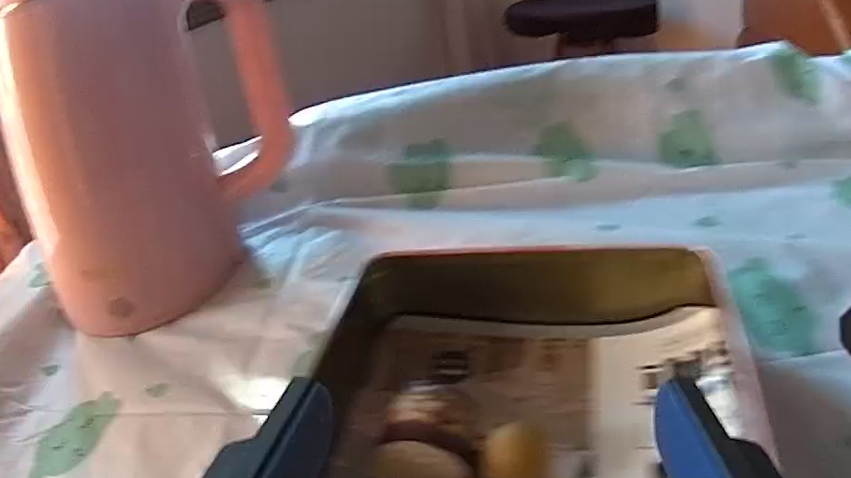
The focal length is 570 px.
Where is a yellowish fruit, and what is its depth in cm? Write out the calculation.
Location: (514, 455)
Endpoints: (479, 458), (550, 458)
Span in pixels = 550 - 479 = 71 px
Physical span ≈ 2.3 cm
Distance from the camera = focal length * physical span / span in pixels = 570 * 2.3 / 71 = 18.5 cm
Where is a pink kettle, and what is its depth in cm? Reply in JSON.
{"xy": [129, 205], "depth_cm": 27.6}
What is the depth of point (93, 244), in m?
0.269
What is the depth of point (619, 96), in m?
0.402
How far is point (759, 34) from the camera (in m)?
1.748
